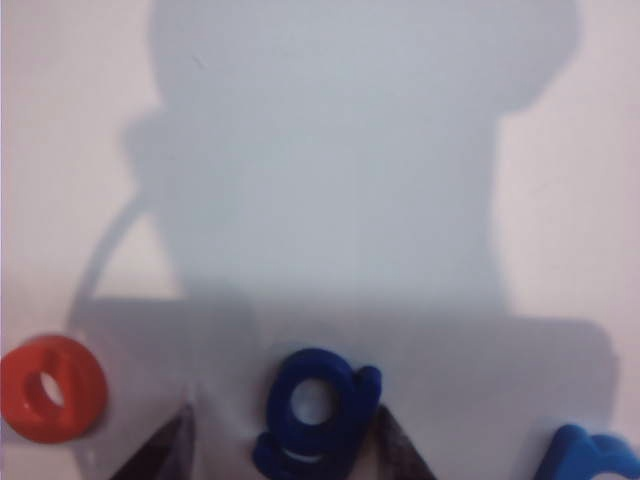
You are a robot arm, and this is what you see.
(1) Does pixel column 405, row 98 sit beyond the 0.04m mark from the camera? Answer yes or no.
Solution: Yes
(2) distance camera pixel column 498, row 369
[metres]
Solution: The distance between the camera and pixel column 498, row 369 comes out to 0.097m.
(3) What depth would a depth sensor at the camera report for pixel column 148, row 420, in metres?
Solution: Relative to the camera, pixel column 148, row 420 sits at a depth of 0.107m.
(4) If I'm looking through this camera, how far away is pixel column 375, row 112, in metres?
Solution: Pixel column 375, row 112 has a depth from the camera of 0.090m.
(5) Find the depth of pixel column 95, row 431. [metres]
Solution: From the look of it, pixel column 95, row 431 is 0.109m from the camera.
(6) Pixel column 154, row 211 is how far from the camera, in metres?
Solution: Along the camera's viewing axis, pixel column 154, row 211 is 0.098m out.
